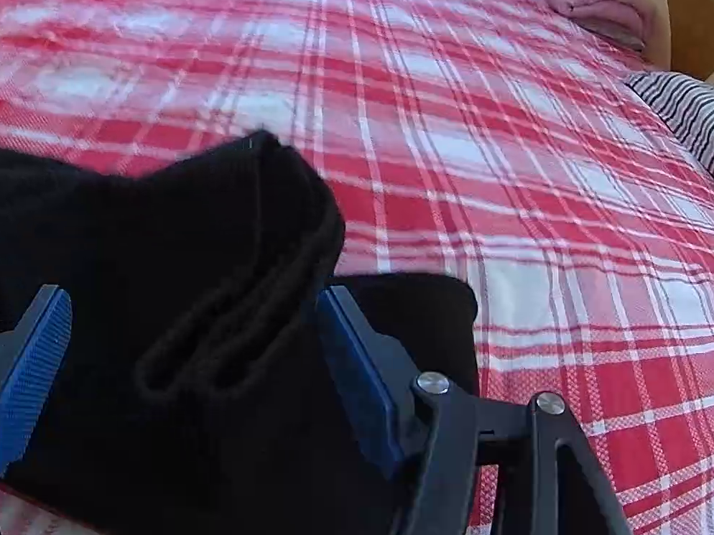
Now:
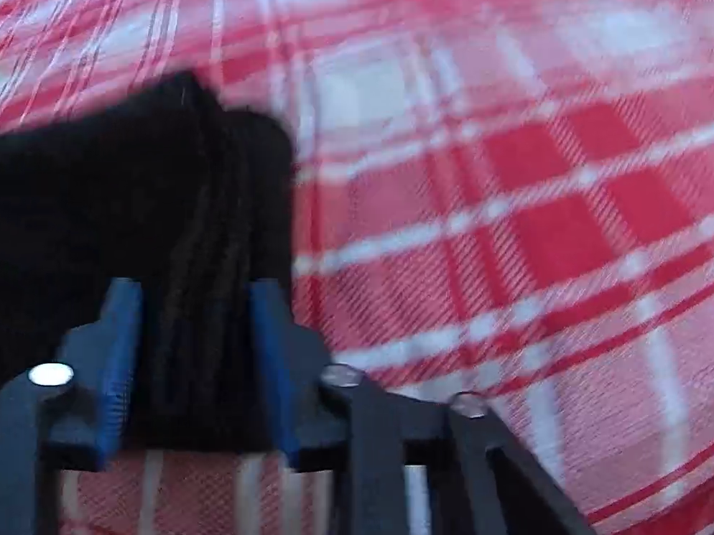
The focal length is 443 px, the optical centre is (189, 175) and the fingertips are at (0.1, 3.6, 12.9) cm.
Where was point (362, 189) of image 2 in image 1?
[517, 384]
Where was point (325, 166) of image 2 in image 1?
[491, 356]
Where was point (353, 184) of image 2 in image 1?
[510, 379]
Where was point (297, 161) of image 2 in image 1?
[474, 343]
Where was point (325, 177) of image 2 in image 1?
[492, 365]
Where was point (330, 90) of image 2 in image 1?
[494, 284]
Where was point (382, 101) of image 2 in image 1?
[531, 310]
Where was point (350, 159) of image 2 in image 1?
[508, 354]
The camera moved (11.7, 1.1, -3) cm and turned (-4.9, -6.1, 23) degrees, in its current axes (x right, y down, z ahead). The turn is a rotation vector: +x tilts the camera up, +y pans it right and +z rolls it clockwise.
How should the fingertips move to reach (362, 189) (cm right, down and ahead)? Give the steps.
Match in image 1: (517, 384)
Lens distortion: too large to triangulate
Depth by eye: about 15.7 cm
Right of the camera: about 6.5 cm
Down from the camera: about 0.5 cm
Offset = (right, down, depth) - fingertips = (6.5, 0.5, 15.7) - (0.1, 3.6, 12.9) = (6.4, -3.1, 2.8) cm
Between the fingers? no
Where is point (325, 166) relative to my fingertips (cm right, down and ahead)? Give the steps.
Match in image 1: (491, 356)
Lens distortion: too large to triangulate
Depth by eye: about 17.2 cm
Right of the camera: about 5.5 cm
Down from the camera: about -0.3 cm
Offset = (right, down, depth) - fingertips = (5.5, -0.3, 17.2) - (0.1, 3.6, 12.9) = (5.4, -3.9, 4.3) cm
Between the fingers? no
